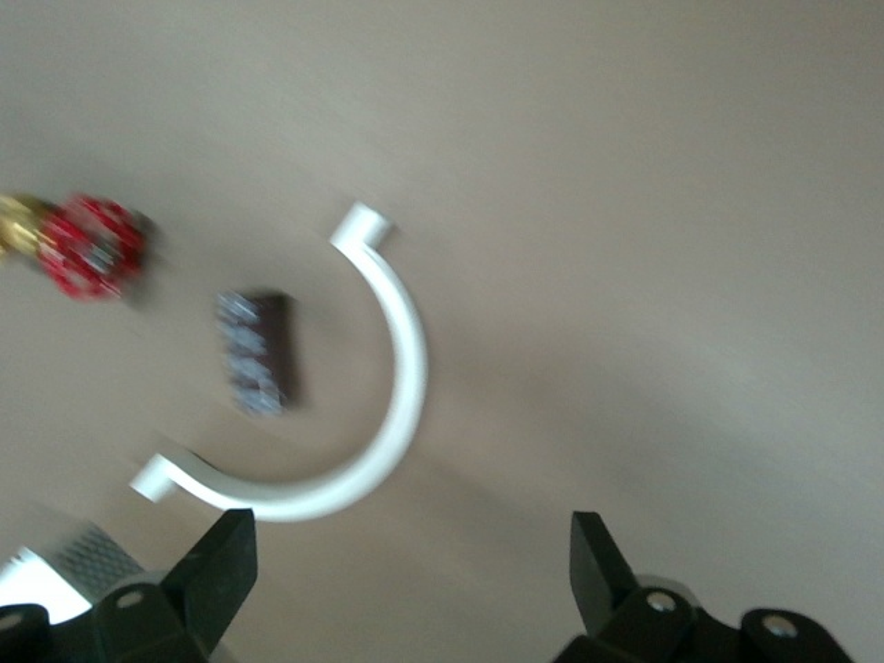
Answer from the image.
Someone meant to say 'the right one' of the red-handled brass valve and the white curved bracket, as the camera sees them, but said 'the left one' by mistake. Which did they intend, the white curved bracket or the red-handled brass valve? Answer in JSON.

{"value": "the white curved bracket"}

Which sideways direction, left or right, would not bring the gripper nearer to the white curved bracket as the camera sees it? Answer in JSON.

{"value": "right"}

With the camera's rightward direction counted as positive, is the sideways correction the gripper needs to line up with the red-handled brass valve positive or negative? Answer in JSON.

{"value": "negative"}

